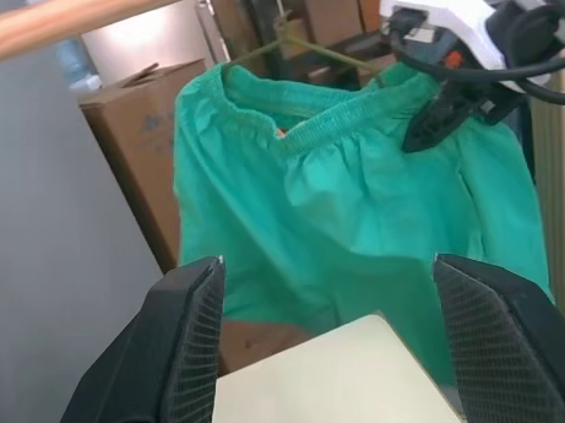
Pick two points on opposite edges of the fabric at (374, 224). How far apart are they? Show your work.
Physical size ≈ 31.0 cm
Edges: (182, 226), (540, 223)
Size in pixels = √((540 - 182)² + (226 - 223)²) = 358 px
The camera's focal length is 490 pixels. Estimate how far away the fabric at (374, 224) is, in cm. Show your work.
Depth = focal length × physical size / size in pixels = 490 × 31.0 / 358 = 42.4 cm
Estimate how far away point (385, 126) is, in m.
0.375
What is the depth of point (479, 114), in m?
0.343
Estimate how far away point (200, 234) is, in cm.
46.6
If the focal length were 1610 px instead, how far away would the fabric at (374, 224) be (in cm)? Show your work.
Depth = focal length × physical size / size in pixels = 1610 × 31.0 / 358 = 139.4 cm
